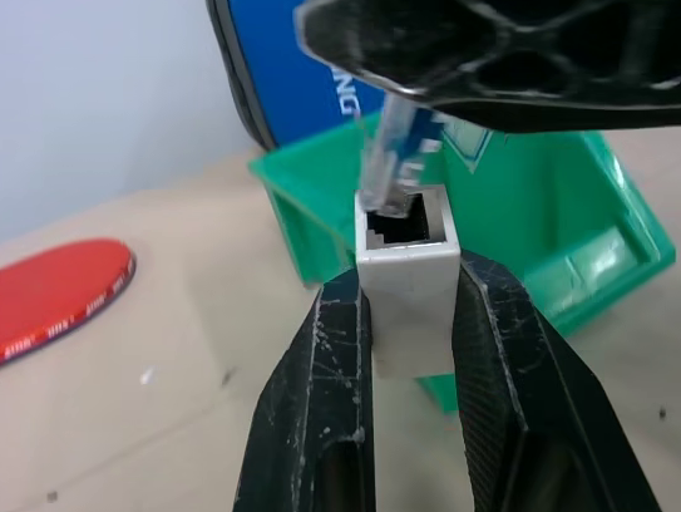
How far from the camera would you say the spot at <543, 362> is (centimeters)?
It's 6.3 centimeters away.

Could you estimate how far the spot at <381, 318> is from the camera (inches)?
Looks like 3.5 inches.

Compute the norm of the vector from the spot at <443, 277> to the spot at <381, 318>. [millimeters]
They're about 14 millimeters apart.

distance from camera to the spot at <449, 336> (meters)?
The depth is 0.092 meters.

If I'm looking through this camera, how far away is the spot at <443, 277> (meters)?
0.083 meters from the camera.

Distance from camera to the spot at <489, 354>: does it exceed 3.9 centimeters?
yep

